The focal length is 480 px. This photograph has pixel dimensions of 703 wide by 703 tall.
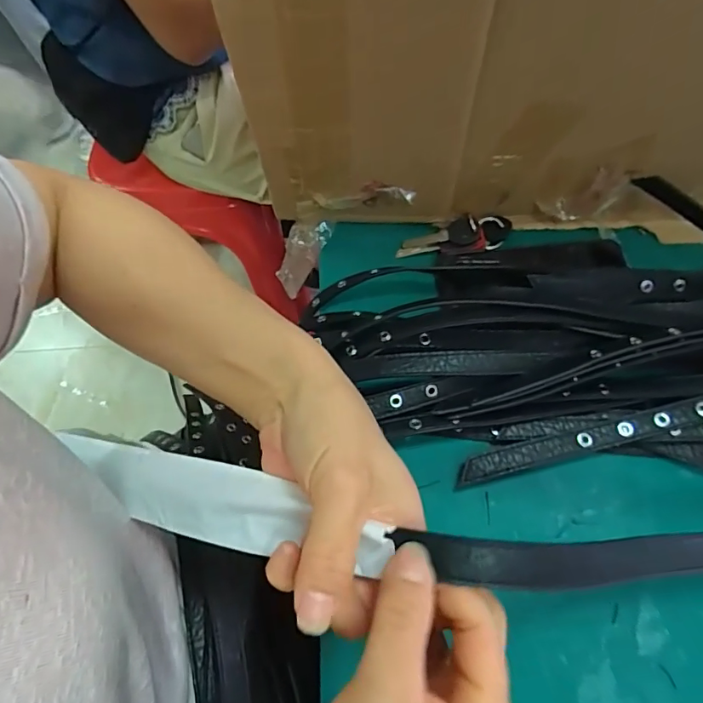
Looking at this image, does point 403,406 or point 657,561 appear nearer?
point 657,561

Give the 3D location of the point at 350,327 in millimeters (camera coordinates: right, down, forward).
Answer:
(-1, -19, 386)

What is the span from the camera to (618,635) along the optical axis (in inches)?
12.01

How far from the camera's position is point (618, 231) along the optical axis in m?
0.451

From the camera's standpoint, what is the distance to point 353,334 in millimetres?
379

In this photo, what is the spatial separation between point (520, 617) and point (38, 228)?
37.3cm

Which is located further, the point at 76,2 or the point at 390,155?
the point at 76,2

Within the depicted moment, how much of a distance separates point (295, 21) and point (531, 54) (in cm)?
17.7

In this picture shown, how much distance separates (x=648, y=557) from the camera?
0.742 feet

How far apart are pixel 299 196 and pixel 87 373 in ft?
3.406

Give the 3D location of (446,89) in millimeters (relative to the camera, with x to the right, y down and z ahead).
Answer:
(66, -182, 335)

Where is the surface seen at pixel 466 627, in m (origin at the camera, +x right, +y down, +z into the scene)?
(0.047, 0.113, 0.194)

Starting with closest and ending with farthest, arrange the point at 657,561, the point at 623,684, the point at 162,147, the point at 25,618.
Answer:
the point at 25,618 < the point at 657,561 < the point at 623,684 < the point at 162,147

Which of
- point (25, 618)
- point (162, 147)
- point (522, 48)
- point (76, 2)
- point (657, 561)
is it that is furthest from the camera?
point (162, 147)

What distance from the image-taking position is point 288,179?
420 millimetres

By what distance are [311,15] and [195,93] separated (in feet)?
1.362

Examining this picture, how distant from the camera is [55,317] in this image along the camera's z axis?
1.267 m

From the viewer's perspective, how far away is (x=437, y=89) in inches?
13.17

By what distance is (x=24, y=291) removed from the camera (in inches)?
10.52

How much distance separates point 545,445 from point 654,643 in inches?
5.39

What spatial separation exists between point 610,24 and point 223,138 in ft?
1.663

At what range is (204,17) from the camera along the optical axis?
0.461 meters

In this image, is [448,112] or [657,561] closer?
[657,561]
